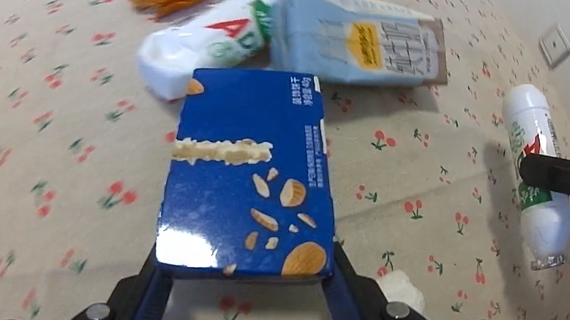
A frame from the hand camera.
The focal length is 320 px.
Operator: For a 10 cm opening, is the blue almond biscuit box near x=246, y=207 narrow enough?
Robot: yes
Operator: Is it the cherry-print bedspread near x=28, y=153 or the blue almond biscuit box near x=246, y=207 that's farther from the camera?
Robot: the cherry-print bedspread
